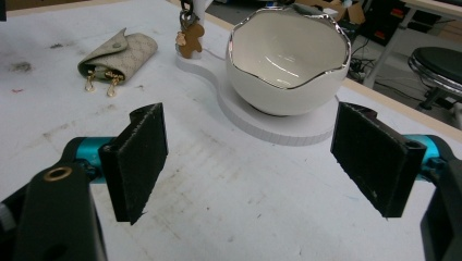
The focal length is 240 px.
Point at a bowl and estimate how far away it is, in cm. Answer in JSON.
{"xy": [289, 60], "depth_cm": 31.8}
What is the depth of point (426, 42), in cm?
153.0
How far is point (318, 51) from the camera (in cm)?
28.6
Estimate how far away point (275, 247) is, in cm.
18.3
